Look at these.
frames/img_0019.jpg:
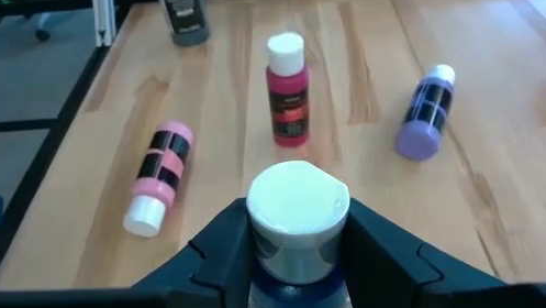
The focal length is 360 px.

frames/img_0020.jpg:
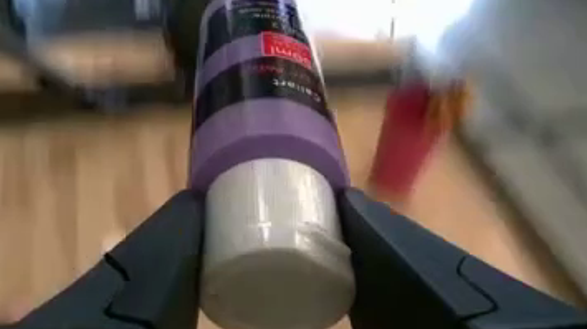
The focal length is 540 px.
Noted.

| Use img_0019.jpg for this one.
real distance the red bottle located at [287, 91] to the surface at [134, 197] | 14 cm. |
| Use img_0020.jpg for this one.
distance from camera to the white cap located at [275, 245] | 8 cm. |
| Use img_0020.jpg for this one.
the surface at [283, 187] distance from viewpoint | 9 cm. |
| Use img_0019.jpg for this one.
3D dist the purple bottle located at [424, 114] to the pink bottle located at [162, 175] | 22 cm. |
